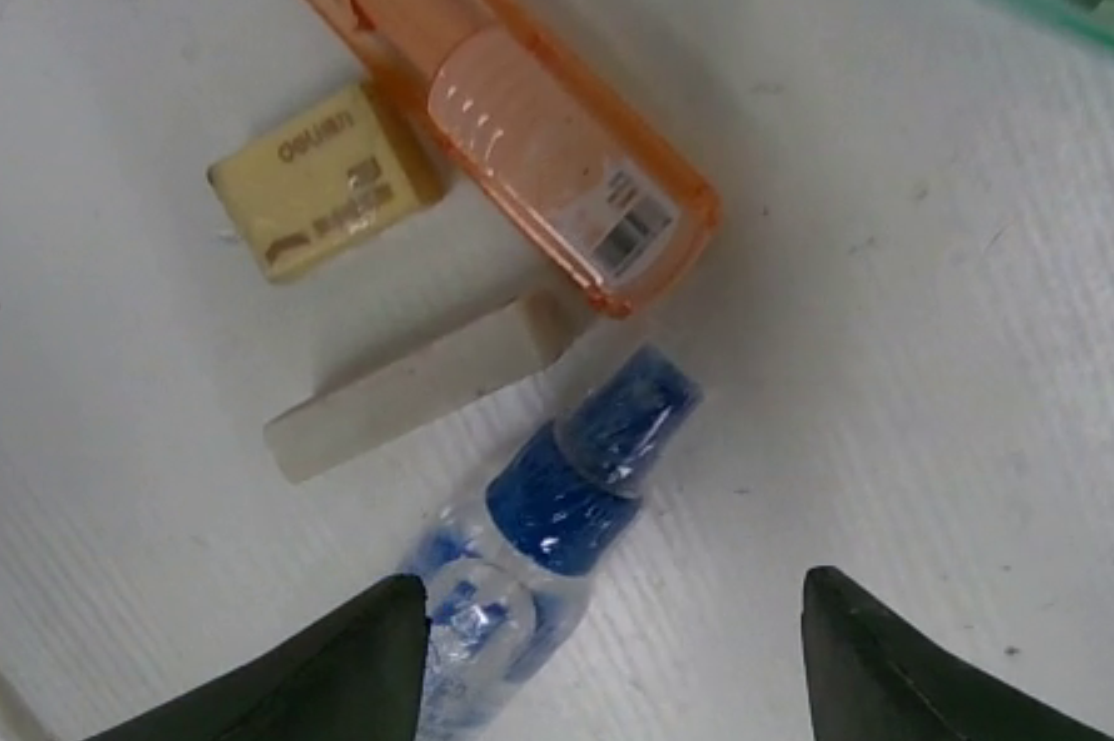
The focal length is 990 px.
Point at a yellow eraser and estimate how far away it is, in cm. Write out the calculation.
Position in the image: (324, 181)
Edge pixels: (236, 233), (411, 131)
Size in pixels = √((411 − 236)² + (233 − 131)²) = 203 px
Actual size ≈ 3.5 cm
Distance = focal length × actual size / size in pixels = 990 × 3.5 / 203 = 17.1 cm
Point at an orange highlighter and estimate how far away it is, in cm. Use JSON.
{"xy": [499, 78], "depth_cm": 15.1}
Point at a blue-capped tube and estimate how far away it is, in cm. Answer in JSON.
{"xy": [557, 481], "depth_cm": 16.1}
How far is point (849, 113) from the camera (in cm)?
15.5
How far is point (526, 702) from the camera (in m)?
0.206
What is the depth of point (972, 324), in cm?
16.4
